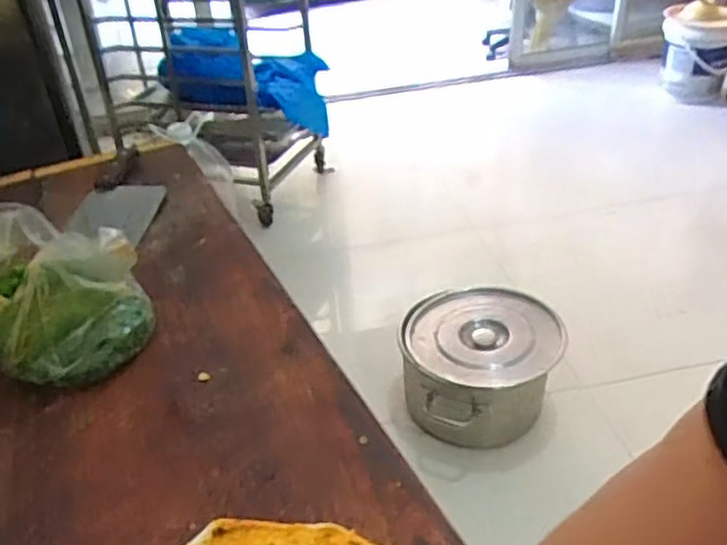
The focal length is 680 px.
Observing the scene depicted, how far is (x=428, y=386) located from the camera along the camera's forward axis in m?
1.49

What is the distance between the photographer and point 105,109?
2299 millimetres

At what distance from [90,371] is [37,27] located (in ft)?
3.56

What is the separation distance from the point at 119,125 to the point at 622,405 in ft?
5.71

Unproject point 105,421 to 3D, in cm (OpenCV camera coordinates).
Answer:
(-24.5, 14.2, 62.7)

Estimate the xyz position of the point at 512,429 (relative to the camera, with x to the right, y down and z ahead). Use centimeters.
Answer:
(31.8, 33.8, 147.6)

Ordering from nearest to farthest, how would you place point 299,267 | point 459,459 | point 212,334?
point 212,334 → point 459,459 → point 299,267

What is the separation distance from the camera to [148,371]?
675 millimetres

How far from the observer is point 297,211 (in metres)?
2.37

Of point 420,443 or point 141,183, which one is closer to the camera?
point 141,183

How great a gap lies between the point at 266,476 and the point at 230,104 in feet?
5.33

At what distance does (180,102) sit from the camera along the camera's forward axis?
203.6 cm

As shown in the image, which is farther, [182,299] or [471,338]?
[471,338]

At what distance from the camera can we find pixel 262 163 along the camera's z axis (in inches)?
85.45

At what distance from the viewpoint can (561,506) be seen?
1.50 meters

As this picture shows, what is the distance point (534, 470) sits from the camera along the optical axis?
1.53 m

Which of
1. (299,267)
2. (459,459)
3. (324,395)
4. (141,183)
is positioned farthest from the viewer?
(299,267)

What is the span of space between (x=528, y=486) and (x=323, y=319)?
135.7 centimetres

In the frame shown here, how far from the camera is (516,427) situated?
1.48m

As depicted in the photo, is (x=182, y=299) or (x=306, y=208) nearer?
(x=182, y=299)

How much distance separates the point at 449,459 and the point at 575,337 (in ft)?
1.75

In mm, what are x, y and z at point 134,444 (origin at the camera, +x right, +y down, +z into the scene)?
(-208, 157, 601)

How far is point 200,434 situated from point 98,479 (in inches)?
3.77
